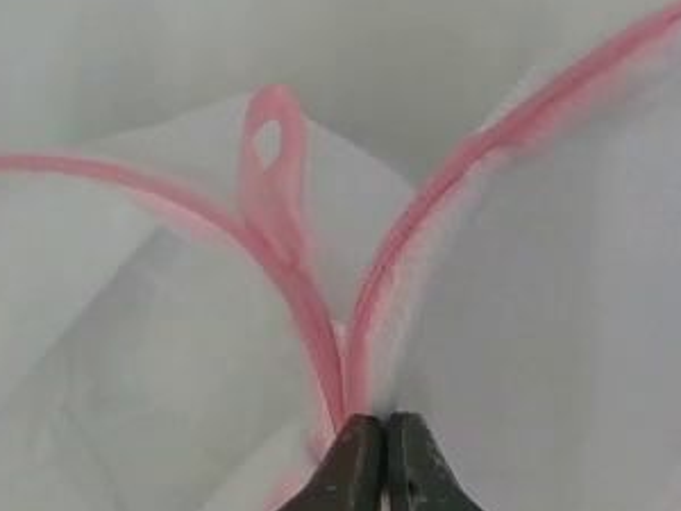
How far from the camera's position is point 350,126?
308mm

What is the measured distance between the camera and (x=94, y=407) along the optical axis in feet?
1.171

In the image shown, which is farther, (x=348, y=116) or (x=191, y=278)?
(x=191, y=278)

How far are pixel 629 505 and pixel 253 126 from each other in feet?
0.592

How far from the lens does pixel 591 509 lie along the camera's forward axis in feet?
0.880

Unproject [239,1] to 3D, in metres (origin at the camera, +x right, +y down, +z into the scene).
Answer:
(-0.036, -0.091, 0.328)

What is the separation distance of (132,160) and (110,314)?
61 millimetres

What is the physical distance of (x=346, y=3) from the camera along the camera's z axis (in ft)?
1.025

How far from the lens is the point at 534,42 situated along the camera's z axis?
0.941 ft

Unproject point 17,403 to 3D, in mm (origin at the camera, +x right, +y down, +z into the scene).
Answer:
(-133, 61, 375)

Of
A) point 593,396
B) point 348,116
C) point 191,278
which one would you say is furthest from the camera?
point 191,278

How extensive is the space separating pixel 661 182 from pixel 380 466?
0.182m

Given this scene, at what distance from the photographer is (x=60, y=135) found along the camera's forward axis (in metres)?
0.355

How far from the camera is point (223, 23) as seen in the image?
1.083ft

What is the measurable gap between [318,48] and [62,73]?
4.24 inches

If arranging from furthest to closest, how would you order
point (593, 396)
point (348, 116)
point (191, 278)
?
point (191, 278)
point (348, 116)
point (593, 396)

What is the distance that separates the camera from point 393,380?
0.153 m

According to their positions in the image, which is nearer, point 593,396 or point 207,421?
point 593,396

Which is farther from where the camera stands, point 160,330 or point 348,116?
point 160,330

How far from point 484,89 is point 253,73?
8.5 centimetres

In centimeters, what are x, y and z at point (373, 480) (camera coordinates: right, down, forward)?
(0.4, 2.8, 11.1)

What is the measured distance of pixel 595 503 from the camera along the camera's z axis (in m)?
0.268
